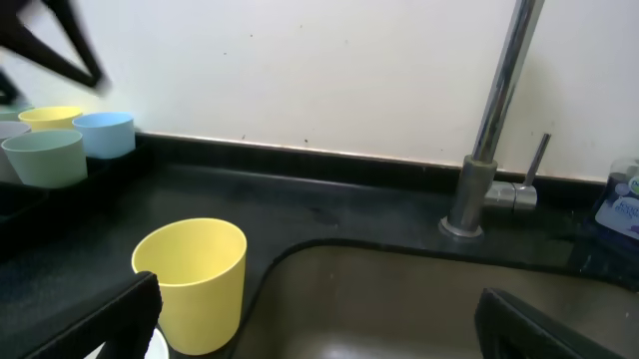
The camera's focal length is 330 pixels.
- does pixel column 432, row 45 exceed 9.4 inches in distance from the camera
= Yep.
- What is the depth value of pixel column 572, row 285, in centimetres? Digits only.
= 34.8
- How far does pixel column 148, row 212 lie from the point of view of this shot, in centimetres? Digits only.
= 40.8
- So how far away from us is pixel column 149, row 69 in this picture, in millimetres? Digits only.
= 487
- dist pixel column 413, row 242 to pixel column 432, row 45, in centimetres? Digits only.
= 25.5
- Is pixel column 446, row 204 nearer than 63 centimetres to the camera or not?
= Yep.
